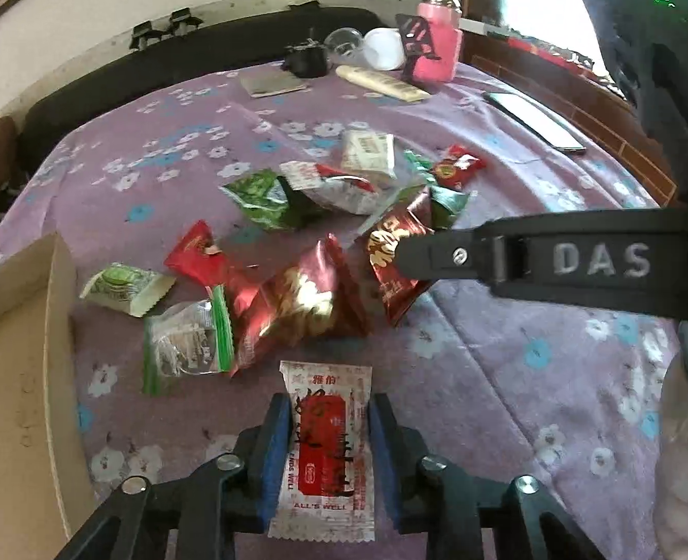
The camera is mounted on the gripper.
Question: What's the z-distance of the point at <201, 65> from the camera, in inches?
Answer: 40 in

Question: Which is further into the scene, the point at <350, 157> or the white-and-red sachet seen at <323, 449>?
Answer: The point at <350, 157>

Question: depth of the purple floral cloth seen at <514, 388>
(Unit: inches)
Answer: 5 in

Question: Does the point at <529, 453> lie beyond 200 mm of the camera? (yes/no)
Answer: No

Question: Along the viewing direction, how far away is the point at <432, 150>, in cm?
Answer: 27 cm

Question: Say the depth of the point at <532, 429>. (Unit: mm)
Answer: 115 mm

